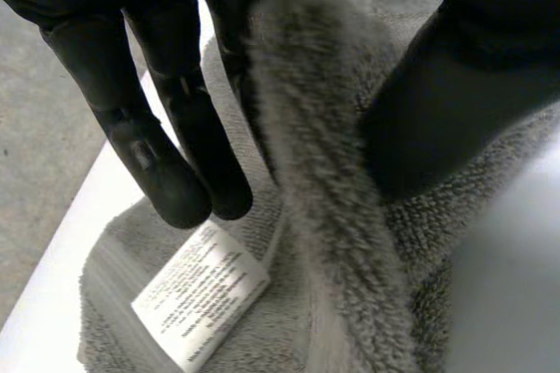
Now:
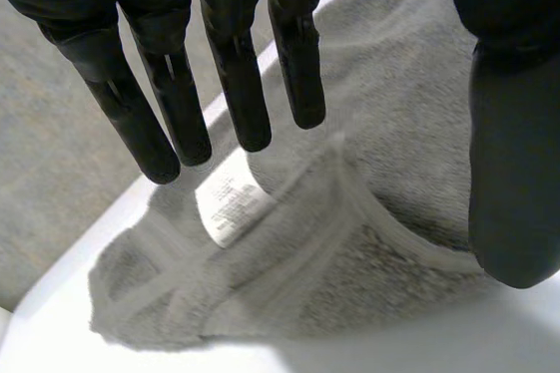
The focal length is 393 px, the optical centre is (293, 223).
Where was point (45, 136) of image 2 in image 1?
out of view
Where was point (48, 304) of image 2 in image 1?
out of view
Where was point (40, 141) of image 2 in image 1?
out of view
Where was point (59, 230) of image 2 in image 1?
out of view
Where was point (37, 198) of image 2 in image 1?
out of view
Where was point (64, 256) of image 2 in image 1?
out of view
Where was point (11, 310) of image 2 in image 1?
out of view
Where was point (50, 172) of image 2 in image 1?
out of view
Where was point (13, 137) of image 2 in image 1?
out of view
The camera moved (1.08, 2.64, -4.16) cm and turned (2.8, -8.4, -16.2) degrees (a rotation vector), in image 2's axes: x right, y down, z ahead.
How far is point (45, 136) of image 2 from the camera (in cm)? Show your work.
Match in image 1: out of view, so can't triangulate
Estimated depth ~ 58.3 cm
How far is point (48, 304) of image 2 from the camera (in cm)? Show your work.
Match in image 1: out of view, so can't triangulate
Estimated depth ~ 49.8 cm
